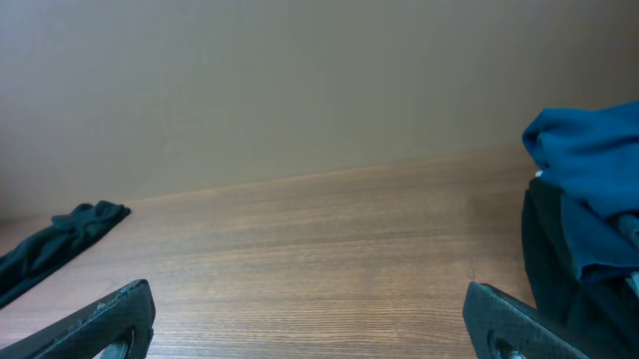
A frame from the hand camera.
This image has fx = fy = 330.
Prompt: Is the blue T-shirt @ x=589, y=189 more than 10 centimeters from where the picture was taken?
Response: yes

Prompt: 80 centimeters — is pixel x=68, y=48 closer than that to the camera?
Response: yes

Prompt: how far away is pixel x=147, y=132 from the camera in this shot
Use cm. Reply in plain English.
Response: The depth of pixel x=147, y=132 is 66 centimeters.

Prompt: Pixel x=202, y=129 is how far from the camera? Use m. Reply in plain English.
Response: From where the picture was taken, pixel x=202, y=129 is about 0.64 meters away.

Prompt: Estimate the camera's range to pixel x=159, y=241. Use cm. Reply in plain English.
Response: Pixel x=159, y=241 sits 55 centimeters from the camera.

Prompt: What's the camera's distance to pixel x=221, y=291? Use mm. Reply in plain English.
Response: From the viewpoint of this photo, pixel x=221, y=291 is 397 millimeters away.

